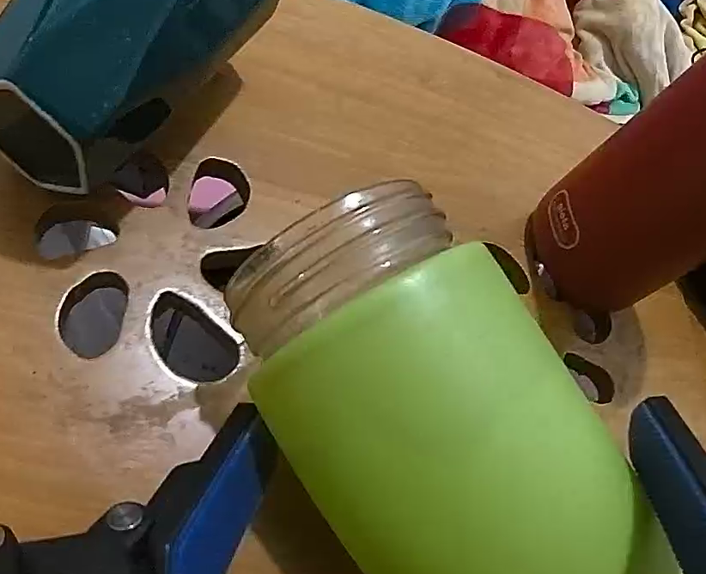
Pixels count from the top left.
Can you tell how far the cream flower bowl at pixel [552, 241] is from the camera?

I don't see any cream flower bowl in this image.

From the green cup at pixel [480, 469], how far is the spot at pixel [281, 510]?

6.3 centimetres

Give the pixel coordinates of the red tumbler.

[678, 177]

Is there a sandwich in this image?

No

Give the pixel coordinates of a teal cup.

[128, 14]

